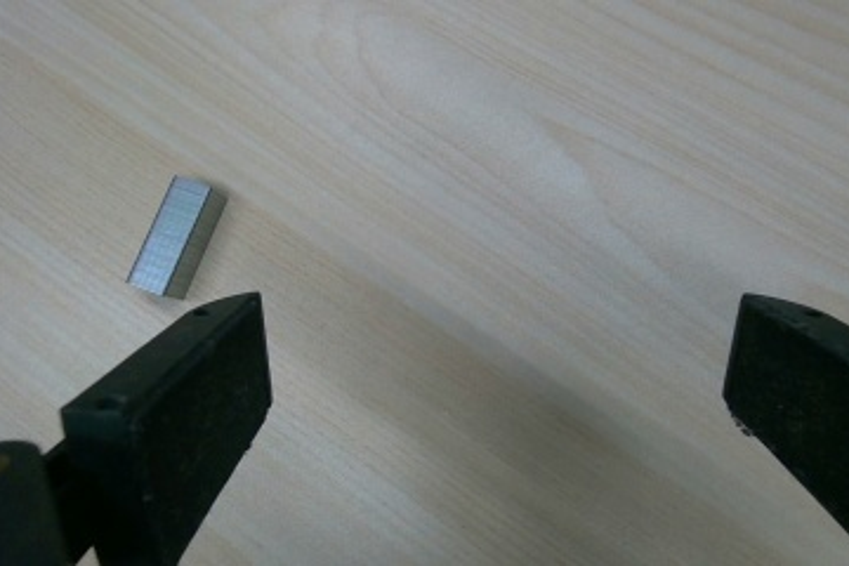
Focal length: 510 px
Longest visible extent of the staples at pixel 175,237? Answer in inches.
1.4 in
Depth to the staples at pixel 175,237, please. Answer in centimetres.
14.5 cm
